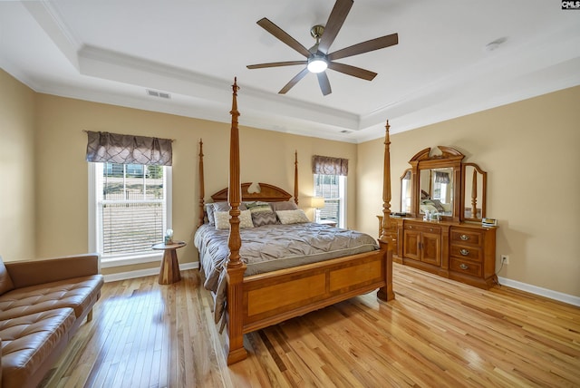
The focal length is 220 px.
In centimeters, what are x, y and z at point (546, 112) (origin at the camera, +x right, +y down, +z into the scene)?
(323, -102, 280)

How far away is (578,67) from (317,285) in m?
3.63

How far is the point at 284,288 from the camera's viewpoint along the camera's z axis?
202 centimetres

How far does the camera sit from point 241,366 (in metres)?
1.69

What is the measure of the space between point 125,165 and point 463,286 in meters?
5.17

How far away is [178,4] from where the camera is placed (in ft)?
6.16

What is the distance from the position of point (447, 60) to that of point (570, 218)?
7.84 ft

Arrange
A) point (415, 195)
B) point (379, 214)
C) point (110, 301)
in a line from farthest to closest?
point (379, 214), point (415, 195), point (110, 301)

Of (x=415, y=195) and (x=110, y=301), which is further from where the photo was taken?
(x=415, y=195)

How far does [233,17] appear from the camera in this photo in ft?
6.62

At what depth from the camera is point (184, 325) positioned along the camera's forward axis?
2180 mm

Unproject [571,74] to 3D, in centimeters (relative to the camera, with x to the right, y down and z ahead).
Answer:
(321, -136, 254)

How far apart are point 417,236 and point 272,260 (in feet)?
9.50

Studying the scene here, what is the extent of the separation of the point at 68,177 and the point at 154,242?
55.0 inches

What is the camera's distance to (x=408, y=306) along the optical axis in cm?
254

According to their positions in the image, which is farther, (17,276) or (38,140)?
(38,140)

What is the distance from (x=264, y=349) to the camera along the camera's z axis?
1886 mm

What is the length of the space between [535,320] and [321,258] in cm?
228

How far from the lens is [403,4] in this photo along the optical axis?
6.07 feet

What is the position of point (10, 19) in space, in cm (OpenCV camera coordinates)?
(-221, -138, 176)

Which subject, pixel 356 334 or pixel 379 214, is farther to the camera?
pixel 379 214

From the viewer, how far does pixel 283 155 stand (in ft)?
15.0

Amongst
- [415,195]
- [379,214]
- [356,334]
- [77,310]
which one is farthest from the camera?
[379,214]
